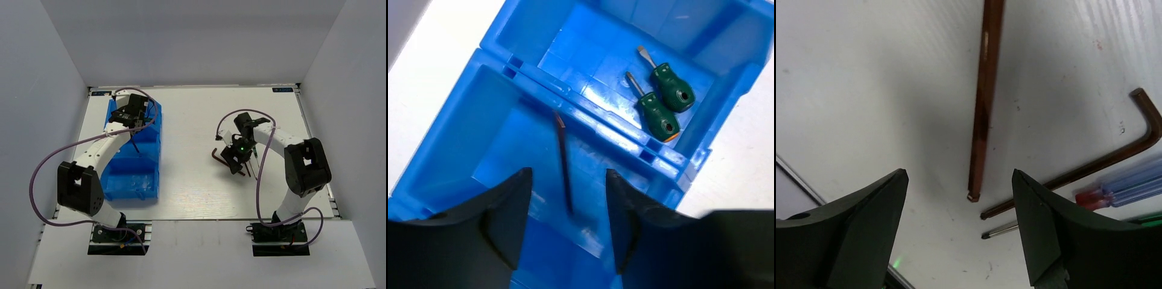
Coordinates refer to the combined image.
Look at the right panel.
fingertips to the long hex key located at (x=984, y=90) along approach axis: 1.3 inches
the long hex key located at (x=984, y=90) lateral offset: 0.6 inches to the right
